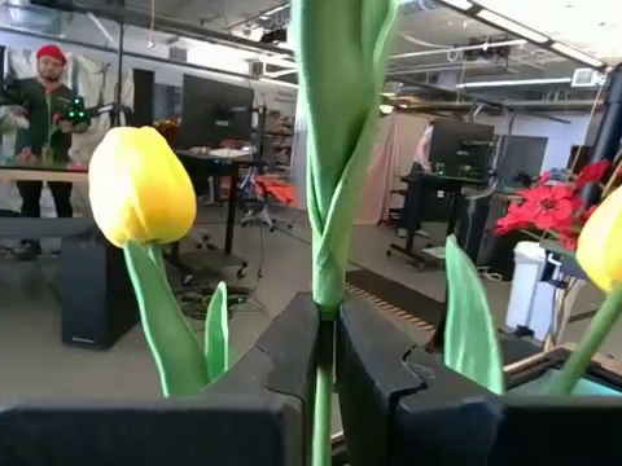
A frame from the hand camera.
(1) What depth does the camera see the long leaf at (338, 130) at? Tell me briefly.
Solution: 0.3 ft.
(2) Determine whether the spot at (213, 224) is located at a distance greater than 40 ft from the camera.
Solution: nope
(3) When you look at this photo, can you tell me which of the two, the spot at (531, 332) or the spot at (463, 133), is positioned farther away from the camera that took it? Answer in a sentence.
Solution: The spot at (463, 133), it's more distant.
